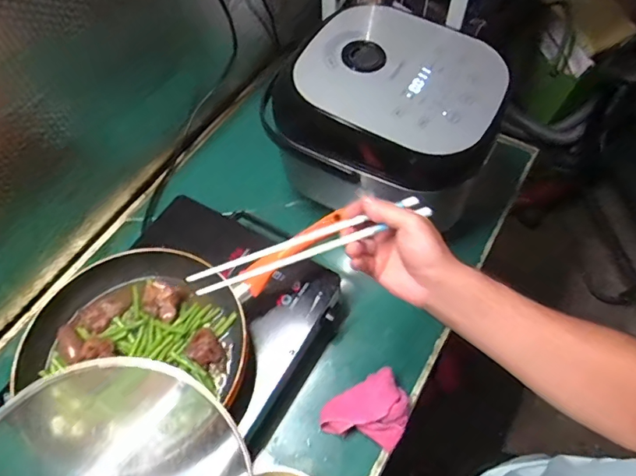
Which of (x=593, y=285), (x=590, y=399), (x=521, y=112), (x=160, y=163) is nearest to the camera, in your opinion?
(x=590, y=399)

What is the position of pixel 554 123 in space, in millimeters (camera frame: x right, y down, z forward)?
(860, -417, 1680)

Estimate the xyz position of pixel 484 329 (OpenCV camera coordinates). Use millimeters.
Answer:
(160, 88, 448)

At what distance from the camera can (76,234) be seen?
0.838 meters

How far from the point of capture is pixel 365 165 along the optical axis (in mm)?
663

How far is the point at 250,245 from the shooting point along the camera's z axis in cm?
73.6

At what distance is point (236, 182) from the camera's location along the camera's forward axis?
2.891ft

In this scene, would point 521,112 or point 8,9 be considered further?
point 521,112

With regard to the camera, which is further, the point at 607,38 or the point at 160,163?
the point at 607,38

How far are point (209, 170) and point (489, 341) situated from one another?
2.054 feet

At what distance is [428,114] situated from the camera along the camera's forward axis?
2.038 ft

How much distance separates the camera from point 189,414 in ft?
2.003

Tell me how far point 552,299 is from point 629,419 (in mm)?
1642

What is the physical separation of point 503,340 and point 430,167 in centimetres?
30.2

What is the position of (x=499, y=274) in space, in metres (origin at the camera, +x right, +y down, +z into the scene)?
(0.734, 0.147, 1.874)

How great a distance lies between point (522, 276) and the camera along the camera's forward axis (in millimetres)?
1907

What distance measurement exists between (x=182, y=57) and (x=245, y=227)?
1.155 ft

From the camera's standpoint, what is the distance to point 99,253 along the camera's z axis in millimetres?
831

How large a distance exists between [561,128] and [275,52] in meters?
1.103

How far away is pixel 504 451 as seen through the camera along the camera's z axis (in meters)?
1.395

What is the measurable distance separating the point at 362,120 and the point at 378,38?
15.9cm

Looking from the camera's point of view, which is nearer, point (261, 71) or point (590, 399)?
point (590, 399)

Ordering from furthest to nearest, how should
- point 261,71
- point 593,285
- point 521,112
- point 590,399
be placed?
1. point 593,285
2. point 521,112
3. point 261,71
4. point 590,399
